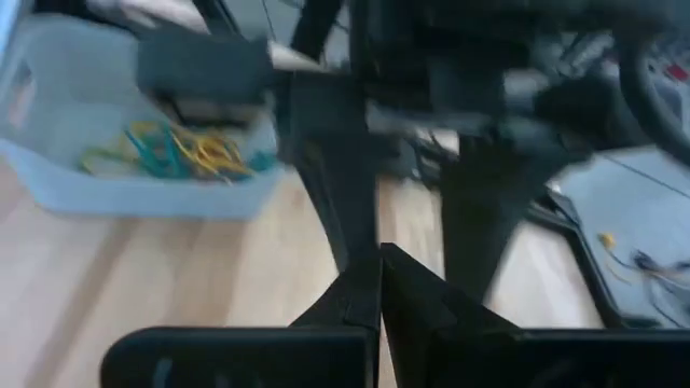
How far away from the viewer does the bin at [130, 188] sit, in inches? Roughly 9.9 in.
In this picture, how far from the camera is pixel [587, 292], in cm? 50.5 cm or so.
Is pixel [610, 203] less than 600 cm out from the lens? Yes.
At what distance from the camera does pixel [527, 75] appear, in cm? 12.6 cm, roughly.
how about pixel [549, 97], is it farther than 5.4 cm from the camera Yes.
